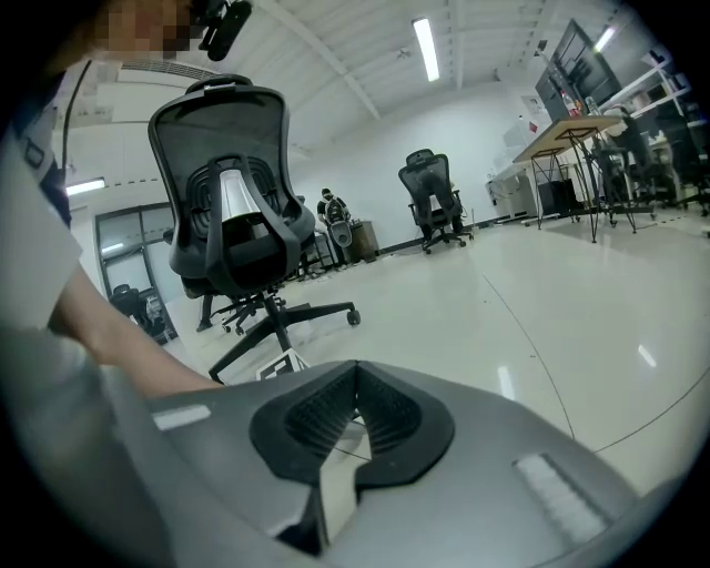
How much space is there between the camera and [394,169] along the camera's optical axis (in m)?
2.813

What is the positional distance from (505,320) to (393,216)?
120.77 inches

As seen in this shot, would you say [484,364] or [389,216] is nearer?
[484,364]

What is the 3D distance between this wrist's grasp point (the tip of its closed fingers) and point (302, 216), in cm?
50.2

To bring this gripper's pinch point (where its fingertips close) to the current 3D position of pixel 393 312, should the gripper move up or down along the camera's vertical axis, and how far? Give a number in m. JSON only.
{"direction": "down", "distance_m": 0.091}

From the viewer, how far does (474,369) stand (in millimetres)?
309

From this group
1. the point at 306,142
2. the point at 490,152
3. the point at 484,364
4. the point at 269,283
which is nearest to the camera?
the point at 484,364

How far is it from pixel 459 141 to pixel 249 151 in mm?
3379

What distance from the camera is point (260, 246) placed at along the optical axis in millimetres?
400

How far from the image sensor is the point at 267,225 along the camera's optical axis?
1.334 feet

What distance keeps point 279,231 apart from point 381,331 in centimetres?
48.2

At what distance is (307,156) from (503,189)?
13.175ft

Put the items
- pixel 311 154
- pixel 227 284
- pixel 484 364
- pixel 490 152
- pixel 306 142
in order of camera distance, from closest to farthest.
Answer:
pixel 484 364 → pixel 227 284 → pixel 490 152 → pixel 306 142 → pixel 311 154

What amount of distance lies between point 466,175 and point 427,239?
4.669 feet

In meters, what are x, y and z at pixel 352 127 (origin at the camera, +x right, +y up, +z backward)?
(-0.150, 3.242, -2.811)

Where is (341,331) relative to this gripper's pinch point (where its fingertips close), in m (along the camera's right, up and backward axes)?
(-0.073, -0.170, -0.610)

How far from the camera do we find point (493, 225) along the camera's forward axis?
2.350 m

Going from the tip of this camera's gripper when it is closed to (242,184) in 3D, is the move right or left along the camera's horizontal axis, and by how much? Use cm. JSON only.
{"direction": "left", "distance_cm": 32.1}

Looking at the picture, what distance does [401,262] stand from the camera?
187.7cm

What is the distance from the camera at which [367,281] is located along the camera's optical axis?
1.506m

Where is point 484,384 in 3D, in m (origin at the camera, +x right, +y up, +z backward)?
(0.256, -0.213, -0.264)

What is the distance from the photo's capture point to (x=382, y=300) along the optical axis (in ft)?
3.075

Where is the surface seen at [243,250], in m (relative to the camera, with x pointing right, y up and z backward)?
(-0.296, 0.077, -0.376)

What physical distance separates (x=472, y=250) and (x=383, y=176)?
95.91 inches

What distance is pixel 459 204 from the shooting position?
5.142ft

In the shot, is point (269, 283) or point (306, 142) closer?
point (269, 283)

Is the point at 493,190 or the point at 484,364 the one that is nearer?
the point at 484,364
